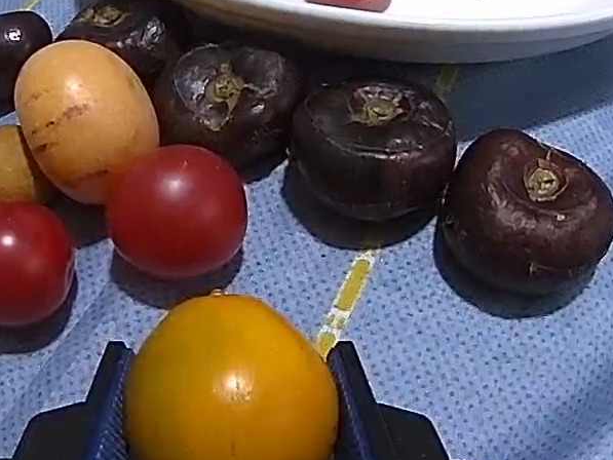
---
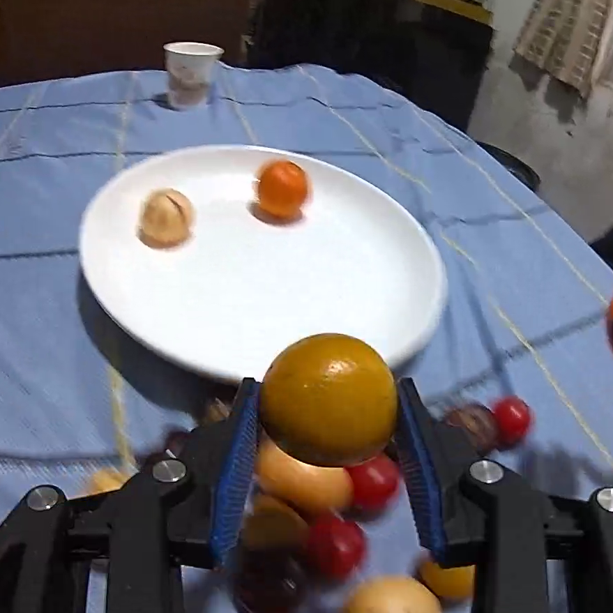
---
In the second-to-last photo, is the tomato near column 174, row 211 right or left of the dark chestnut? left
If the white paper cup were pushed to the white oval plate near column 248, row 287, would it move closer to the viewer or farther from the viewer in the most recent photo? closer
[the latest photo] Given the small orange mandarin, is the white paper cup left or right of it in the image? left
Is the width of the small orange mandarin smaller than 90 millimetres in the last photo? yes
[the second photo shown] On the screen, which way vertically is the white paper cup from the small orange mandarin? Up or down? up
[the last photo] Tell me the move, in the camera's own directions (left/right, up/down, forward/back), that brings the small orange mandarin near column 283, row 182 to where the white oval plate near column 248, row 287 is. left 19 millimetres, down 82 millimetres, back 41 millimetres
